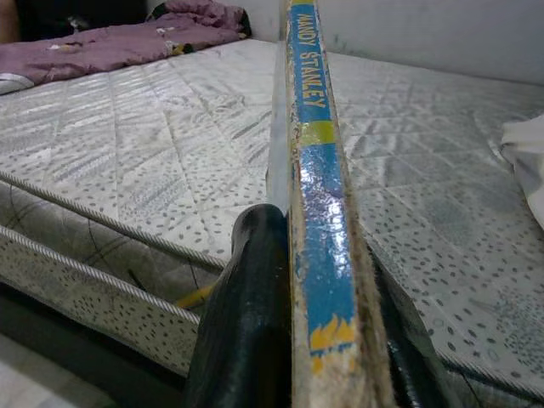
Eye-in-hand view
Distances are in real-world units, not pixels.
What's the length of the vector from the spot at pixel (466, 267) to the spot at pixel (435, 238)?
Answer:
0.054 metres.
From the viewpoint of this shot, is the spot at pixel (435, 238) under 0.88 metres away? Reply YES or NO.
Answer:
YES.
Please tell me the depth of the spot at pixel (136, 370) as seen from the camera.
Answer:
0.499 metres.
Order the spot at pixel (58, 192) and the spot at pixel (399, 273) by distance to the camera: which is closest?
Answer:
The spot at pixel (399, 273).
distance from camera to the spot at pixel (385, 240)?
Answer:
0.433 metres.
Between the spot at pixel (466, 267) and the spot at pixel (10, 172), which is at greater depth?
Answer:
The spot at pixel (10, 172).
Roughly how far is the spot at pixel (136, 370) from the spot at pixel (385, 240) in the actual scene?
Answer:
0.400 metres.
